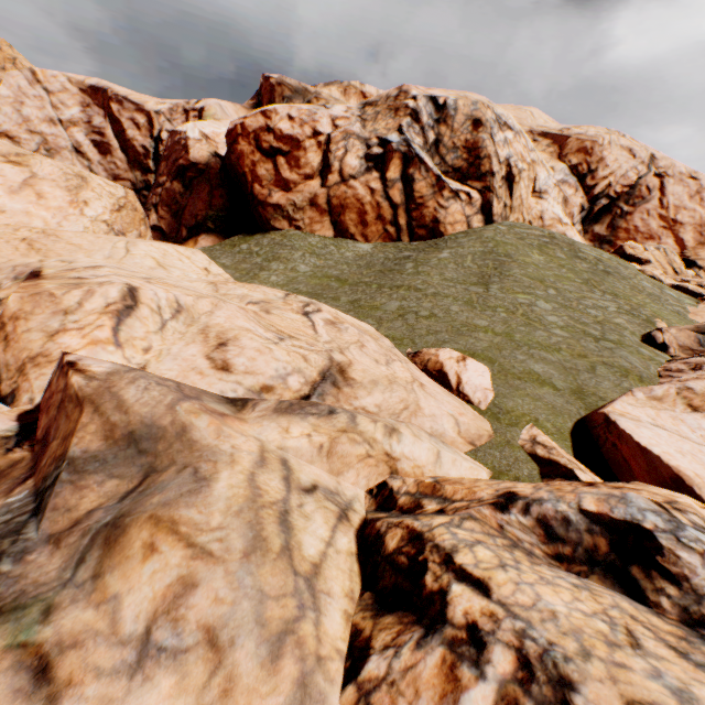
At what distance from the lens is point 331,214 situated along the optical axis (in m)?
32.6

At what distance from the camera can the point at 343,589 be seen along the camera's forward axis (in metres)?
4.40

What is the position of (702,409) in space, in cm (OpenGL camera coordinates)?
(1173, -190, -1182)

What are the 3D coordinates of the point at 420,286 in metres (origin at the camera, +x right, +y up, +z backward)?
(4.37, 4.22, -22.72)

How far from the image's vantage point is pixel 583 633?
3.00 metres

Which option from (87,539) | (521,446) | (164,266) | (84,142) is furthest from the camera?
(84,142)

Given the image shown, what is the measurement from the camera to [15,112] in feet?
148

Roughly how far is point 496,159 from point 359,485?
37389mm

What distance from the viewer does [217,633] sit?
342 cm

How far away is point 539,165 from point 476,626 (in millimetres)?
53683

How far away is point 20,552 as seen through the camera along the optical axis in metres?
4.29

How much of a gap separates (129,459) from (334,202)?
31076 millimetres

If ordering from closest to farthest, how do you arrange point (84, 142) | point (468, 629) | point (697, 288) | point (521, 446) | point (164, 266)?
point (468, 629)
point (521, 446)
point (164, 266)
point (697, 288)
point (84, 142)

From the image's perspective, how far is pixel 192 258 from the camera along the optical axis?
60.0ft

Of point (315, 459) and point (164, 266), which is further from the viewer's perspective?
point (164, 266)

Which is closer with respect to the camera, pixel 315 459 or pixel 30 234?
pixel 315 459

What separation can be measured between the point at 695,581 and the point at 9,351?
12.7m

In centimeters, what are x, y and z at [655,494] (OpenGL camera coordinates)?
(560, -261, -651)

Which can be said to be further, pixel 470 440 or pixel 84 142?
pixel 84 142

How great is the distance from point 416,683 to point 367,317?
17.1 m

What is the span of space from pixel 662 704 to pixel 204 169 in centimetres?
4414

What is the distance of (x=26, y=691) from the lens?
3049 millimetres

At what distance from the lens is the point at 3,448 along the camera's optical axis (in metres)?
6.35
